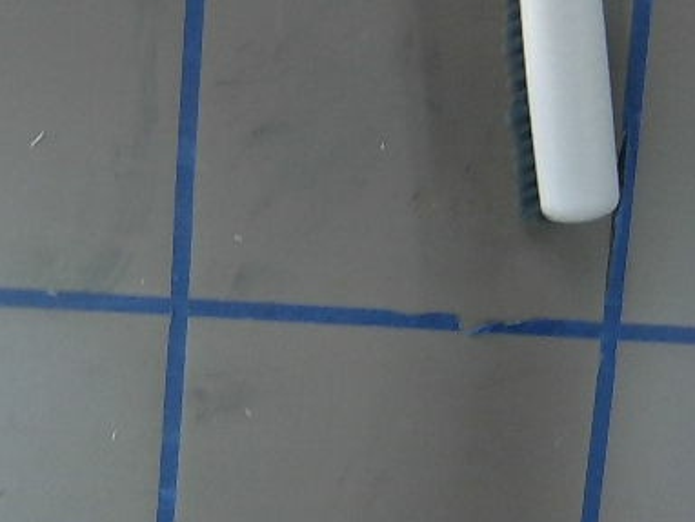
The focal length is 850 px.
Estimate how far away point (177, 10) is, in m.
0.44
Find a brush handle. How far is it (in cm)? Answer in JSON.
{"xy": [561, 6], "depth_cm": 38.9}
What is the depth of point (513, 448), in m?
0.47
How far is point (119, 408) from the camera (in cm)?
46.3
